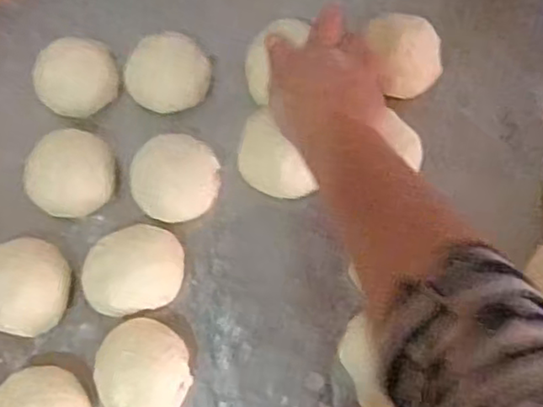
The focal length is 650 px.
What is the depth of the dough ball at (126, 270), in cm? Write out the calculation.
Endpoints: (81, 270), (184, 270)
Physical size ≈ 7.5 cm
Apparent size = 184 − 81 = 103 px
Distance from the camera = focal length × physical size / apparent size = 650 × 7.5 / 103 = 47.3 cm
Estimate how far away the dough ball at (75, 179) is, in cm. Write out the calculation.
Endpoints: (22, 174), (115, 173)
Physical size ≈ 7.2 cm
Apparent size = √((115 − 22)² + (174 − 173)²) = 93 px
Distance from the camera = focal length × physical size / apparent size = 650 × 7.2 / 93 = 50.3 cm
